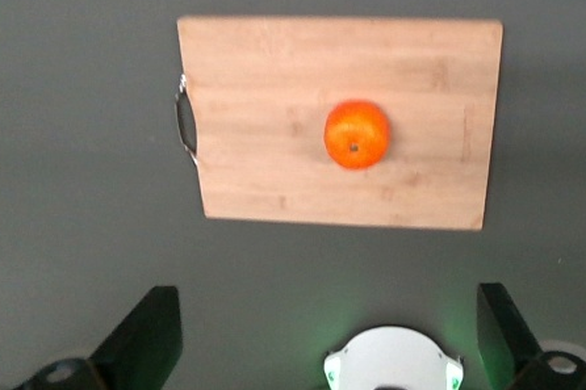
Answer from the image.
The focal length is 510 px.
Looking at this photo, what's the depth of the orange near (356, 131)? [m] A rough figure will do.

About 0.50 metres

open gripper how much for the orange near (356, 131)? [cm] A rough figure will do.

About 7 centimetres

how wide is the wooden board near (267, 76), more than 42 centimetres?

No

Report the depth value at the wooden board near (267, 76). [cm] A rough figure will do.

About 54 centimetres

